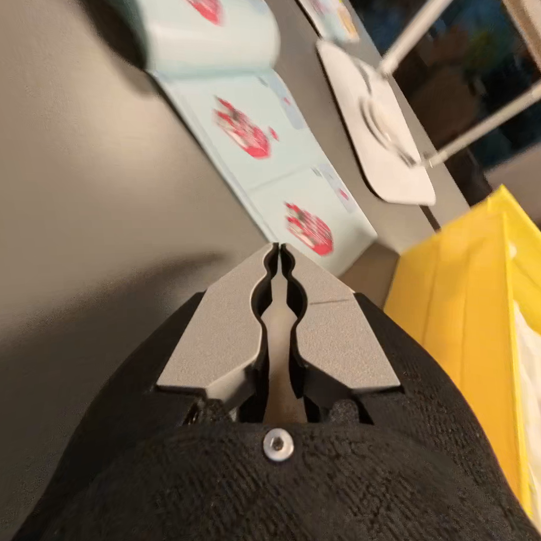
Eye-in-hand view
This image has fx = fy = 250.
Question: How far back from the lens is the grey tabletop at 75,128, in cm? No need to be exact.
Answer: 14 cm

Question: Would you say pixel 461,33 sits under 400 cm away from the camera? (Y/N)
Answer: Y

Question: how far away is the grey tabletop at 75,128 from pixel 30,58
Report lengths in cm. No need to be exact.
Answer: 4 cm

